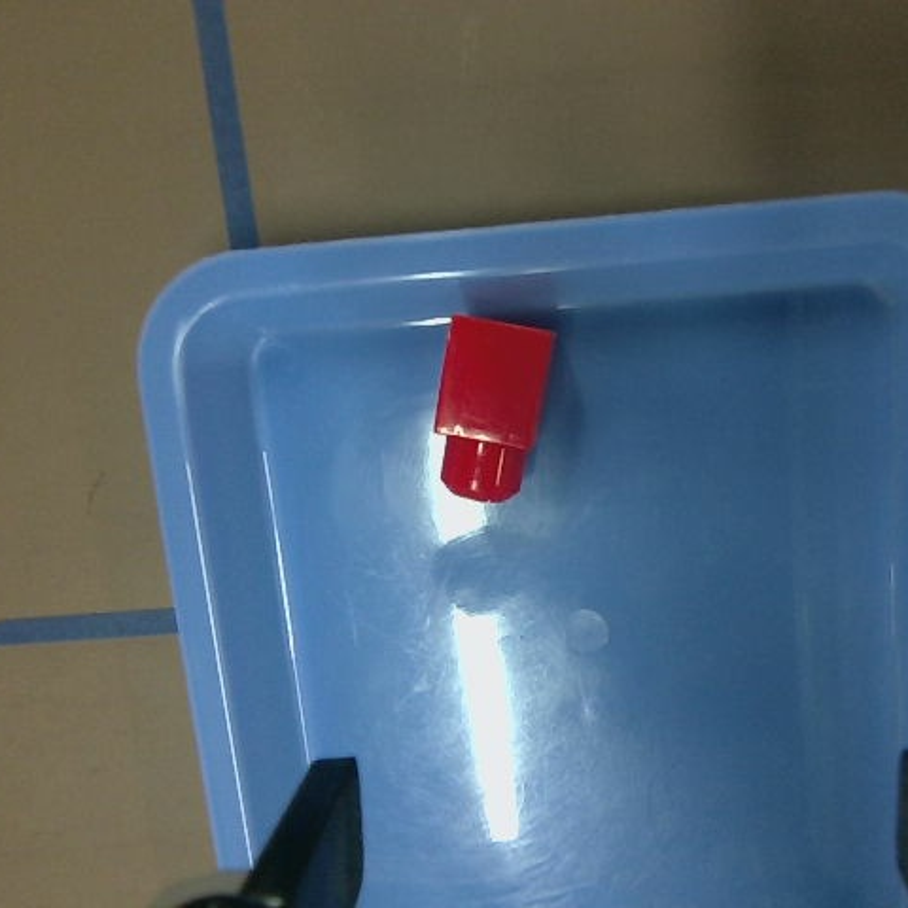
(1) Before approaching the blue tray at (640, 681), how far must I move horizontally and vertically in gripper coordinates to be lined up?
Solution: Right: 1.7 cm / down: 4.1 cm
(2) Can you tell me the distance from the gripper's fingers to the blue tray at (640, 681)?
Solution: Approx. 15.9 cm
